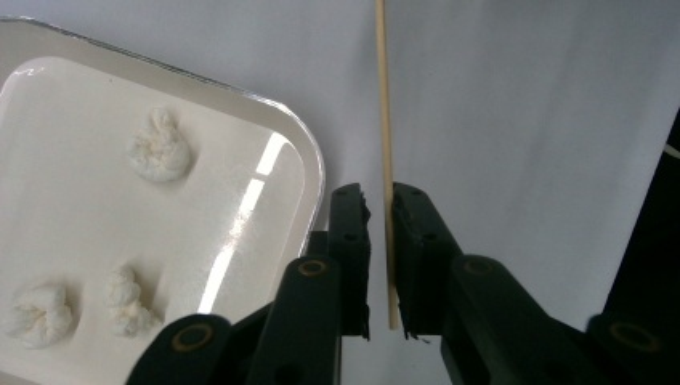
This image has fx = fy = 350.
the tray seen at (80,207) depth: 15 cm
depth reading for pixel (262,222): 15 cm
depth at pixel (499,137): 15 cm
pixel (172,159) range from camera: 14 cm
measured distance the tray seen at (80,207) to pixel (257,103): 9 cm
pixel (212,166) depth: 15 cm
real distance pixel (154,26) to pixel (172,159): 6 cm
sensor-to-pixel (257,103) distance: 13 cm
